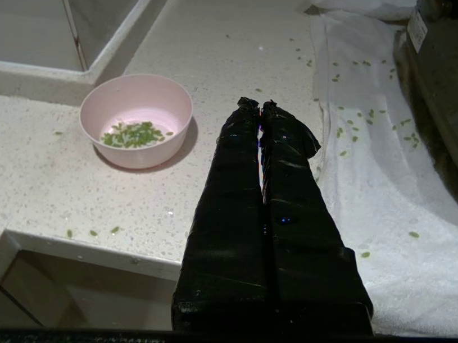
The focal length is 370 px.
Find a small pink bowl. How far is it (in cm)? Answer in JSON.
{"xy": [136, 97], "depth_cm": 44.0}
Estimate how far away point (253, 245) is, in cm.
8.2
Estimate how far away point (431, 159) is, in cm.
41.2
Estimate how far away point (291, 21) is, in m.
0.623
